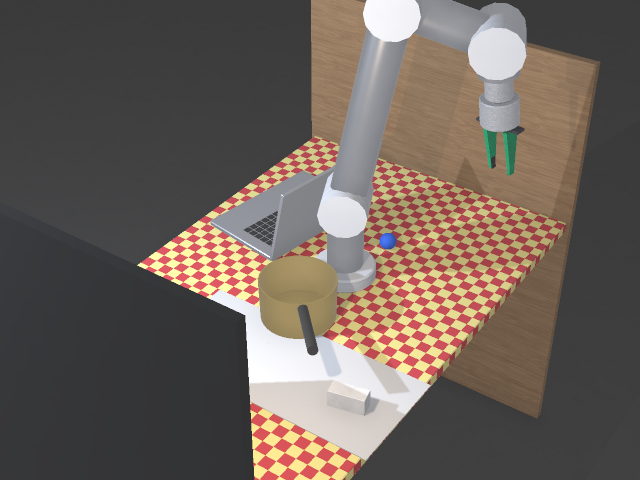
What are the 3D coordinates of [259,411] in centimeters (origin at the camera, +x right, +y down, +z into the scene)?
(-11.8, 33.4, 203.4)

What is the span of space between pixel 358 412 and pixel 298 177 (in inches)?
33.51

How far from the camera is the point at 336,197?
219.8 cm

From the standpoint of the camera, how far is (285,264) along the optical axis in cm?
228.8

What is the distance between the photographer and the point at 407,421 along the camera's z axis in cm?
292.9

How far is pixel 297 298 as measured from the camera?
230.9 centimetres

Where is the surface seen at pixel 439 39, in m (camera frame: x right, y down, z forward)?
(0.226, -0.380, 1.981)

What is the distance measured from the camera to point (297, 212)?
2.372 meters

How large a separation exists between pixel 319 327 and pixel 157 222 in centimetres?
164.5

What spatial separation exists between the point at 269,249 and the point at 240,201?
236mm

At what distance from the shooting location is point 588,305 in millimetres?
3344

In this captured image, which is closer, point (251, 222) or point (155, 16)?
point (251, 222)

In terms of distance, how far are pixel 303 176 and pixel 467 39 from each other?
2.745 feet

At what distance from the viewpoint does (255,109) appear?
4.401 meters

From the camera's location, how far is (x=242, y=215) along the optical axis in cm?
256.1

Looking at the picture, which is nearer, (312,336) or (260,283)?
(312,336)

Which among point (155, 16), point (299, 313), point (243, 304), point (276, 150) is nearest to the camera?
point (299, 313)
